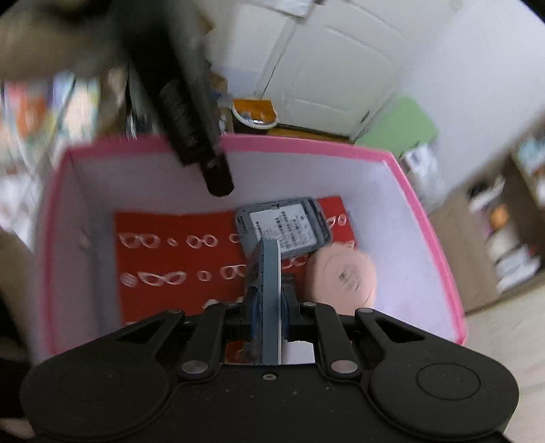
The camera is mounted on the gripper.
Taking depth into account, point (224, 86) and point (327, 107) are 0.674 m apart.
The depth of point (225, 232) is 0.243 m.
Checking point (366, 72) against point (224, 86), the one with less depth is point (224, 86).
